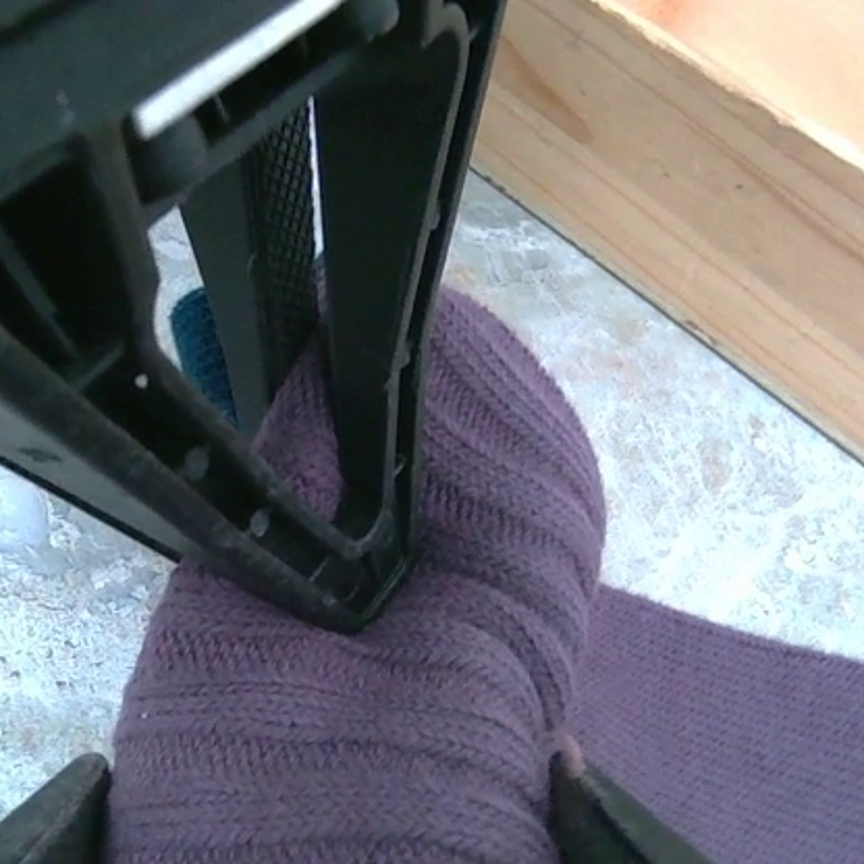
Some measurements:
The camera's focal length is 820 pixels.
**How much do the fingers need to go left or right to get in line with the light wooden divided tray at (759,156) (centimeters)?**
right 8.6

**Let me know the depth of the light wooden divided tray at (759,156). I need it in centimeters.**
16.2

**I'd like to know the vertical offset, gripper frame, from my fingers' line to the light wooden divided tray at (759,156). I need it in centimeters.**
up 6.4

